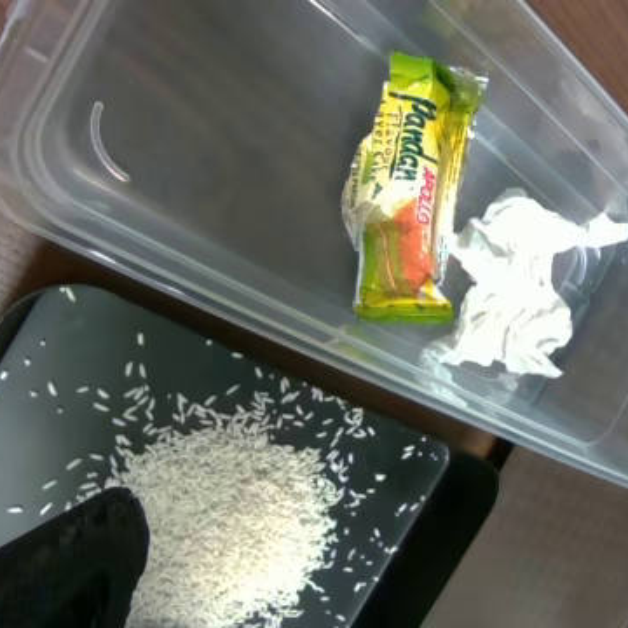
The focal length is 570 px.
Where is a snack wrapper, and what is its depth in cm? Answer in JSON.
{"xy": [407, 164], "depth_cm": 24.7}
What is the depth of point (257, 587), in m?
0.321
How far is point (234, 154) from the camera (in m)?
0.252
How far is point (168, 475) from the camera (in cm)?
27.6
